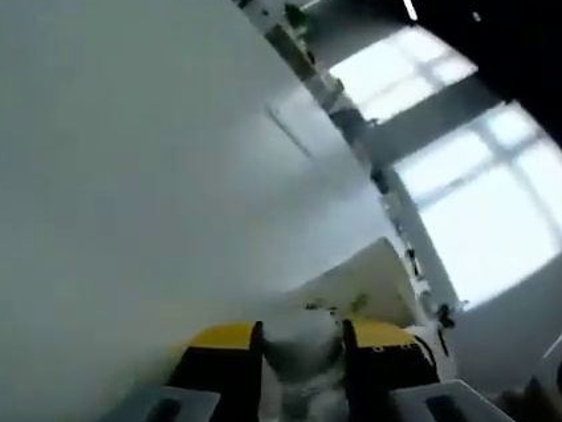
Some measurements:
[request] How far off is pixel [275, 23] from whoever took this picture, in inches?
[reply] Close to 98.5 inches.
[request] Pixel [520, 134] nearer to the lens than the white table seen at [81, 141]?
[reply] no
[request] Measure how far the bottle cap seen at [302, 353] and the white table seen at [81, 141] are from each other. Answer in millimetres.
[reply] 135 millimetres or so.
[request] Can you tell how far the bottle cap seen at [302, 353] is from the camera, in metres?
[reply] The camera is 0.097 metres from the bottle cap seen at [302, 353].
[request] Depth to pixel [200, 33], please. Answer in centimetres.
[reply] Maybe 31.1 centimetres.
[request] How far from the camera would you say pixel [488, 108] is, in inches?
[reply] Looks like 94.7 inches.
